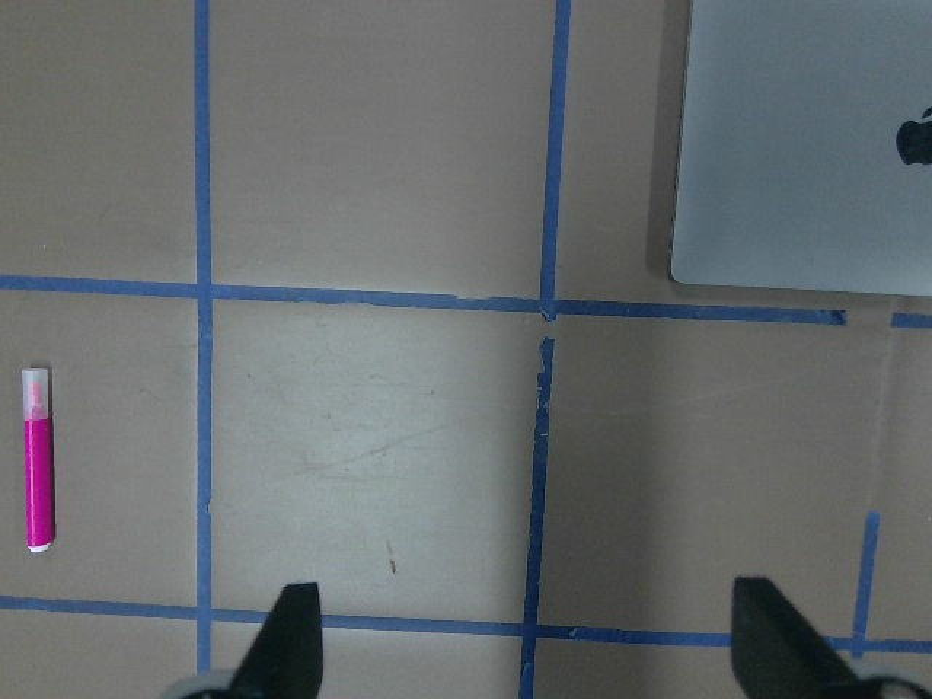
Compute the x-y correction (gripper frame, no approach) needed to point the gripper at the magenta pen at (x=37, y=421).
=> 32.1 cm to the left / 2.7 cm down
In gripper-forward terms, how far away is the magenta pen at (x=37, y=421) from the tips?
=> 31.3 cm
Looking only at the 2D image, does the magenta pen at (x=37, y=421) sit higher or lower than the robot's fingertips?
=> higher
